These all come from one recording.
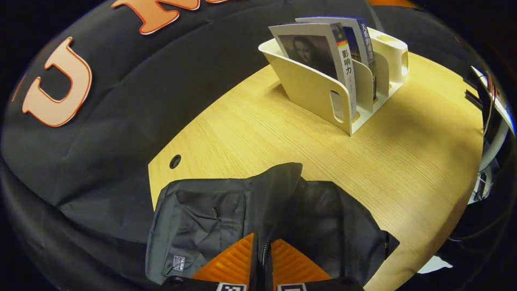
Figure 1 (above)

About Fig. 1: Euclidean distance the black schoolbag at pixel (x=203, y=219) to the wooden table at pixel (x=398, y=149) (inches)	16
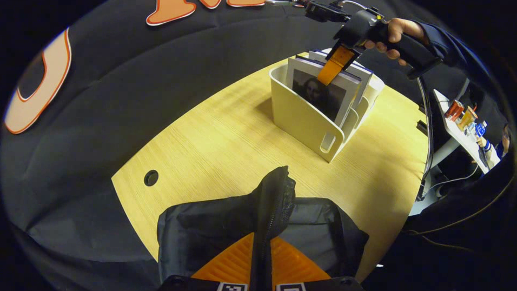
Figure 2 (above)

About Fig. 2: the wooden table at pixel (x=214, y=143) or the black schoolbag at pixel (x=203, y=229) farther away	wooden table
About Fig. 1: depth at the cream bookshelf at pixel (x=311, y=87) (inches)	12
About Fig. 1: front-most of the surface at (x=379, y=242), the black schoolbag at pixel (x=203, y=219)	surface at (x=379, y=242)
